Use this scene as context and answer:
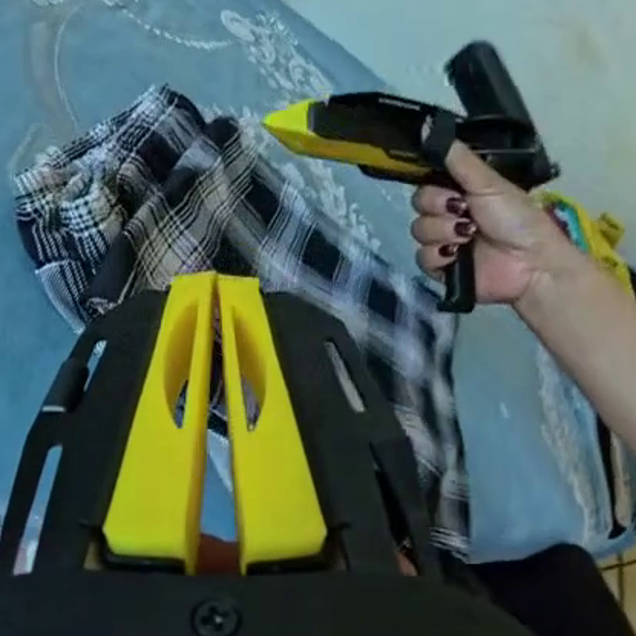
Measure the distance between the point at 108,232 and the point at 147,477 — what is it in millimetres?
164

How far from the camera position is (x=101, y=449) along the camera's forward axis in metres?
0.069

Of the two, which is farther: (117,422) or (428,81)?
(428,81)

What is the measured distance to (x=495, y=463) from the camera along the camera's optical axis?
51.9 centimetres

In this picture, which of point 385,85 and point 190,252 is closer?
point 190,252

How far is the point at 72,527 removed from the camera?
0.188ft

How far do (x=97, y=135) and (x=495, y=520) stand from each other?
1.890 ft

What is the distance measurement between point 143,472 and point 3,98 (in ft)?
1.043

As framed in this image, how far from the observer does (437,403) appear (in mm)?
438

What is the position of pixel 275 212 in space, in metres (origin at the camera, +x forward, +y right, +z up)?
(0.371, -0.036, 0.093)

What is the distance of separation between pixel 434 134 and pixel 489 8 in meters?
0.979

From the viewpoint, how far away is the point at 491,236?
0.264 m

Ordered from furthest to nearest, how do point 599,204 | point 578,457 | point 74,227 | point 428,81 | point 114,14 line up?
point 599,204
point 428,81
point 578,457
point 114,14
point 74,227

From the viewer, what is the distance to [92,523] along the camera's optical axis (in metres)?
0.059

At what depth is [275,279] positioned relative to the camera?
33.9cm

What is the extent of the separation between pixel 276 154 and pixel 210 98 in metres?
0.099

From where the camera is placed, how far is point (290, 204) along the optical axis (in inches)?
15.58

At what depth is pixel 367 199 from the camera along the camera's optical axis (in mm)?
592

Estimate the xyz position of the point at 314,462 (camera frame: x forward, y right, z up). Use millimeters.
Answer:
(77, 0, -26)

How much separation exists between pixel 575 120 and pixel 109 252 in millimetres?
1411

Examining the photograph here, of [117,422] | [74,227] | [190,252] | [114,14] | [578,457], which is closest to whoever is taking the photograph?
[117,422]

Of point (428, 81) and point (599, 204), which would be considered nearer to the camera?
point (428, 81)

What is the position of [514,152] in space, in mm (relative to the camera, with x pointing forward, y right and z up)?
(258, 131, 103)
